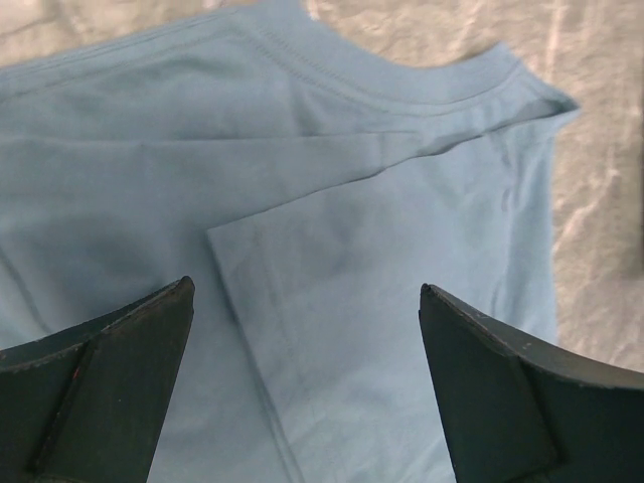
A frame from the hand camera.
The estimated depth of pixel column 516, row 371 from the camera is 3.0 inches.
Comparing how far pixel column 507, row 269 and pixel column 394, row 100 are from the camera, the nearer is pixel column 394, row 100.
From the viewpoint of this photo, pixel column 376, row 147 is 8.4 inches away.
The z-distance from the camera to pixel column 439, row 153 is 9.4 inches.
